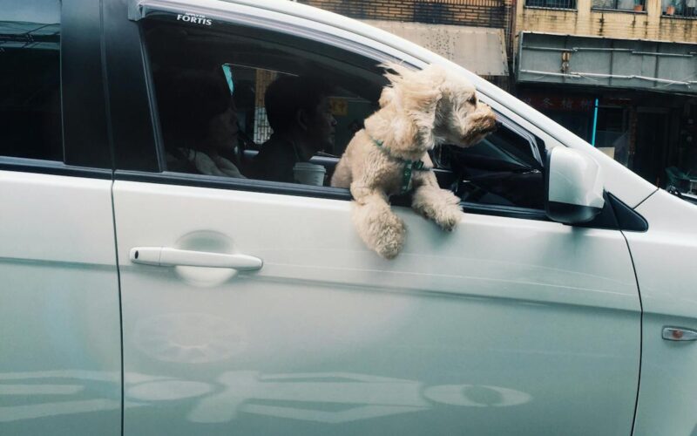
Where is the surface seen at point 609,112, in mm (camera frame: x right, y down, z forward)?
(6671, -2684, 16188)

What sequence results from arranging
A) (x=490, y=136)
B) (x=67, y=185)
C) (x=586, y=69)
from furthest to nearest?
(x=586, y=69), (x=490, y=136), (x=67, y=185)

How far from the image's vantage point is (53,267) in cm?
170

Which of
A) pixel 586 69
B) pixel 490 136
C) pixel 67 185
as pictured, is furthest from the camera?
pixel 586 69

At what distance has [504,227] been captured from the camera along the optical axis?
6.05 ft

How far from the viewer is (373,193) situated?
187 centimetres

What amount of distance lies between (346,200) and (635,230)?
0.86 meters

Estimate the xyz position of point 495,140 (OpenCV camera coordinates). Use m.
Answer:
(0.53, -0.28, 2.28)

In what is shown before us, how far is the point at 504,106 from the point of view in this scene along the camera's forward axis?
78.6 inches

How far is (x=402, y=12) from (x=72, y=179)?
1433cm

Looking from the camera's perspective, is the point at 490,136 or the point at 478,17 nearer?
the point at 490,136

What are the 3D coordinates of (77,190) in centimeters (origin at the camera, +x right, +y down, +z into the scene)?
(-74, -7, 173)

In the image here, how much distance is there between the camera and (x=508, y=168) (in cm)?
227

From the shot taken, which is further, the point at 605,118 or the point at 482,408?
the point at 605,118

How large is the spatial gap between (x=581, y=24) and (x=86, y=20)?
619 inches

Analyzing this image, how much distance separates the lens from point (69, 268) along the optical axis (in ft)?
5.60

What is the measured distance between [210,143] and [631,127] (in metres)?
16.1

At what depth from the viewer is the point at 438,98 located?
6.14ft

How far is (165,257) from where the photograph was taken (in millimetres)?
1712

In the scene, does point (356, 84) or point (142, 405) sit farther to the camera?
point (356, 84)

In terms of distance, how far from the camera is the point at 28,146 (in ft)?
5.96

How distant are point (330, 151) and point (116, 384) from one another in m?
1.48

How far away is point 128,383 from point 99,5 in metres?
1.07
